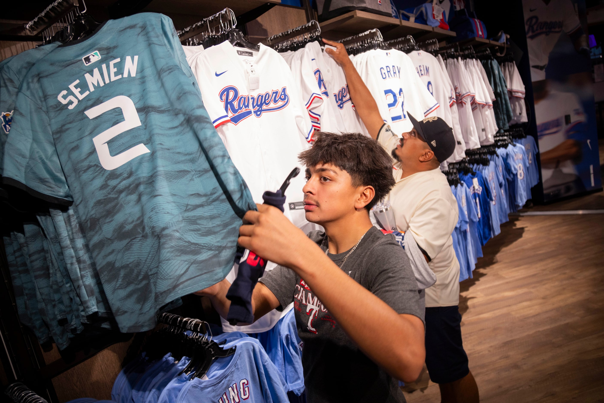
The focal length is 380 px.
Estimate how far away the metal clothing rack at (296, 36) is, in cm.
232.0
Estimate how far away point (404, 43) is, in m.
3.100
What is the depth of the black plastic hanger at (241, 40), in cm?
187.5
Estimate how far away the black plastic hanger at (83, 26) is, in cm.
130.1
